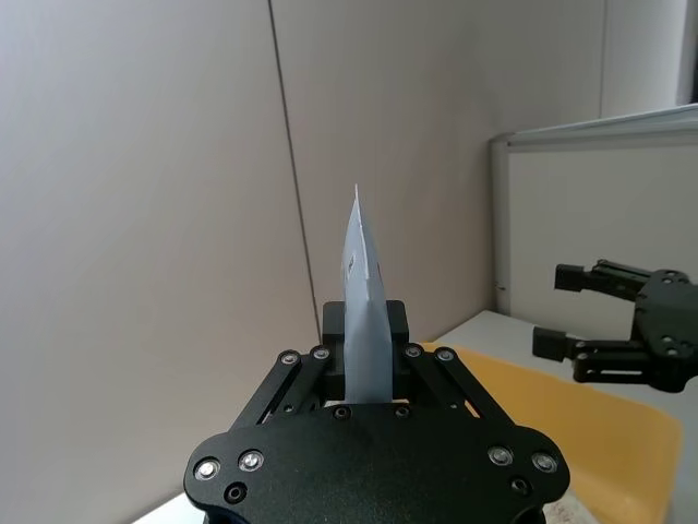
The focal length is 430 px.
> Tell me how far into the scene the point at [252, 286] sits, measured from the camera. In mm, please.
It's about 554 millimetres away.
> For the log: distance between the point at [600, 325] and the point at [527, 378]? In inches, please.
I'd say 15 inches.
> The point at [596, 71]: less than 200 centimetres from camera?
yep
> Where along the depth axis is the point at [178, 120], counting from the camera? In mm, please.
About 441 millimetres from the camera.
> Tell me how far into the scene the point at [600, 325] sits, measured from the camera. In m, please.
Looks like 0.79 metres.
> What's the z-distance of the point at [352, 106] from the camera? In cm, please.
Its depth is about 58 centimetres.
